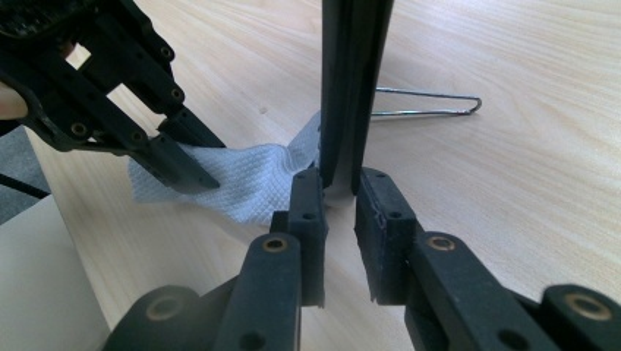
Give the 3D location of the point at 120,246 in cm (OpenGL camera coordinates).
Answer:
(-11.4, -4.3, -19.2)

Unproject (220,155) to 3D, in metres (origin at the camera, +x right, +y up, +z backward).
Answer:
(-0.046, 0.010, -0.163)

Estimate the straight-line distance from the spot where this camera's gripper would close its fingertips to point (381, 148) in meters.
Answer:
0.09

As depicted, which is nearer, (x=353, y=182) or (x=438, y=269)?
(x=438, y=269)

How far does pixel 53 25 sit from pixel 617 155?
0.858 ft

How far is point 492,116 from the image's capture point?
0.19m

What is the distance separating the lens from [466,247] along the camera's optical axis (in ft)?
0.22

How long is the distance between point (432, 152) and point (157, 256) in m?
0.17

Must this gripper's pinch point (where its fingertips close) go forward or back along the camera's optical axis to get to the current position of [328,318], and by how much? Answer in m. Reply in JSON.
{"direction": "forward", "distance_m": 0.034}

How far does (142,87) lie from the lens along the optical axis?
160 millimetres

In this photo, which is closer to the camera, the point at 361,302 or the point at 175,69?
the point at 361,302

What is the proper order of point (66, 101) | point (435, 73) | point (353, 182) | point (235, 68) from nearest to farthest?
point (353, 182), point (66, 101), point (435, 73), point (235, 68)

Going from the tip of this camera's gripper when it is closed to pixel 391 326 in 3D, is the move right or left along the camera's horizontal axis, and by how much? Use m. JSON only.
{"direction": "right", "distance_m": 0.027}

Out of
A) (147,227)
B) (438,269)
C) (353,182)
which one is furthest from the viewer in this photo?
(147,227)

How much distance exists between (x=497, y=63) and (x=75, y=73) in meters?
0.24

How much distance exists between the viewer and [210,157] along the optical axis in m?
0.16

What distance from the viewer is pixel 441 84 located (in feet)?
0.69

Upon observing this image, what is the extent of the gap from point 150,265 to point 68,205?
91 mm

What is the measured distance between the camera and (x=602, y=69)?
19.0cm

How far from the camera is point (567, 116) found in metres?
0.18

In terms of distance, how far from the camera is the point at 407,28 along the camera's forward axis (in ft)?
0.81

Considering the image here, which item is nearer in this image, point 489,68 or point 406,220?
point 406,220

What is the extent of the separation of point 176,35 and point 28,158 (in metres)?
1.39

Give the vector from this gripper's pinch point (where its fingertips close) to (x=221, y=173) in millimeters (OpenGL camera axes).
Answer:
(-54, 7, -51)

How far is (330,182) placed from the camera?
4.02 inches

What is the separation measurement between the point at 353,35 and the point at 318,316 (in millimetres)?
126

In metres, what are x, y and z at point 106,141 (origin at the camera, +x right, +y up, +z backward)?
(-0.090, 0.015, -0.139)
